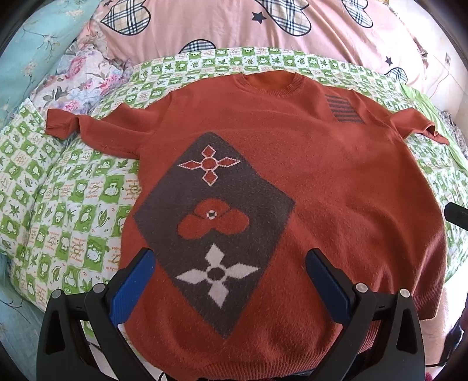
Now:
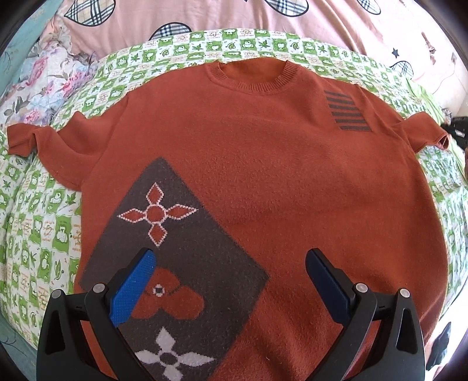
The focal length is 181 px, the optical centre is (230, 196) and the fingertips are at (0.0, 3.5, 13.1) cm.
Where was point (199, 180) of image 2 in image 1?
[241, 143]
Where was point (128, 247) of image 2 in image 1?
[185, 186]
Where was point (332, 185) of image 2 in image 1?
[334, 153]
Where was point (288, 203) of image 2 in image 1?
[303, 161]
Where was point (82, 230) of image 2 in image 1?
[139, 180]
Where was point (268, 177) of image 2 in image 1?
[288, 143]
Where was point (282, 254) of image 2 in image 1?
[302, 190]
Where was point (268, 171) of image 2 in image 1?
[287, 140]
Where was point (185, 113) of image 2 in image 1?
[223, 107]
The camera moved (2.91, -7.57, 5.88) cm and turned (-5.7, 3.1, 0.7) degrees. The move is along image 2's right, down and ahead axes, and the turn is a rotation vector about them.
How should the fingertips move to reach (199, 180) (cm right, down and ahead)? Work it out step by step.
Match in image 1: (241, 143)
Lens distortion: small
With the camera's turn undone = (241, 143) rotated by (5.7, -3.1, -0.7) degrees = (231, 123)
Parallax in y = 123 − 180 = -57 px
Pixels from centre = 123 − 196 = -73 px
Depth = (focal length × move down − pixels from centre × move ahead) ÷ parallax = (181 × (-7.57) − (-73) × 5.88) ÷ (-57) = (-1370.17 − (-429.24)) ÷ (-57) = -940.93 ÷ (-57) = 16.5 cm
Right of the camera = (x − centre x) × depth ÷ focal length = (199 − 230) × 16.5 ÷ 181 = -2.8 cm
Down from the camera = (y − centre y) × depth ÷ focal length = (180 − 196) × 16.5 ÷ 181 = -1.5 cm
Offset = (right, down, depth) − fingertips = (-2.8, -1.5, 16.5) − (0.0, 3.5, 13.1) = (-2.8, -5.0, 3.4) cm
Is that point where the fingertips would close? no
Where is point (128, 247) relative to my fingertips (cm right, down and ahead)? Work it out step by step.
Match in image 1: (185, 186)
Lens distortion: too large to triangulate
Estimated depth ≈ 13.6 cm
Right of the camera ≈ -8.9 cm
Down from the camera ≈ 4.5 cm
Offset = (right, down, depth) − fingertips = (-8.9, 4.5, 13.6) − (0.0, 3.5, 13.1) = (-8.9, 1.0, 0.5) cm
Is that point where the fingertips would close? no
